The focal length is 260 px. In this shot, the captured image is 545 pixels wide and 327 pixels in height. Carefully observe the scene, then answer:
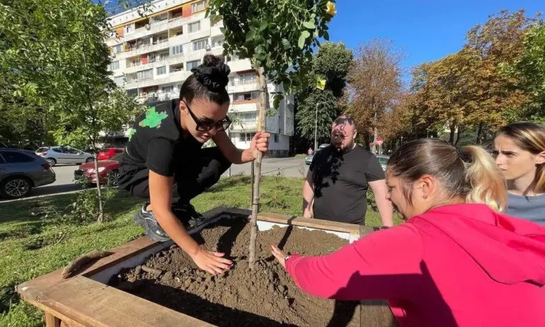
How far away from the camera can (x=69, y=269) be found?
4.47 ft

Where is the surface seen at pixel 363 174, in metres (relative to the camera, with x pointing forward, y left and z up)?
(2.88, -1.01, -0.12)

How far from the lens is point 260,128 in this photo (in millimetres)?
1852

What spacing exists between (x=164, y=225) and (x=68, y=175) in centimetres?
1597

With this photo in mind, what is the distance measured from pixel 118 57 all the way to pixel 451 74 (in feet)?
136

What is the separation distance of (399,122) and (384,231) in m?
22.6

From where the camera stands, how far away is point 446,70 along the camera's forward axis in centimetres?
1661

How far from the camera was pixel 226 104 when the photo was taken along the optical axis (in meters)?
1.59

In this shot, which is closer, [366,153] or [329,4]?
[329,4]

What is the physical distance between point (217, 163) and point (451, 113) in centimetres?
1889

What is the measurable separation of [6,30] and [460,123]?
19.9m

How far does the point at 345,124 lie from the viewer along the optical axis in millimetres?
2875

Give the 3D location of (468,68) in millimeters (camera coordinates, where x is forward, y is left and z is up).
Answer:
(15180, -11463, 5556)

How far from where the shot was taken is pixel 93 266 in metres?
1.50

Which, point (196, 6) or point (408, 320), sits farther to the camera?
point (196, 6)

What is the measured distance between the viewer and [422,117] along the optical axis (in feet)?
63.3

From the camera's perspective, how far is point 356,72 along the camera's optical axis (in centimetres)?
2064

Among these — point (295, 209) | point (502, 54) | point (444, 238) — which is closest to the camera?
point (444, 238)

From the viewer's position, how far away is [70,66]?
12.8ft

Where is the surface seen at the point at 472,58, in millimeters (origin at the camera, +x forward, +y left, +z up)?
(14914, -11465, 6027)

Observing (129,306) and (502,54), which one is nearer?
(129,306)

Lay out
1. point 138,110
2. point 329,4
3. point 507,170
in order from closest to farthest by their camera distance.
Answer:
point 329,4 < point 507,170 < point 138,110

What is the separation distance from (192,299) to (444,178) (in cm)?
146
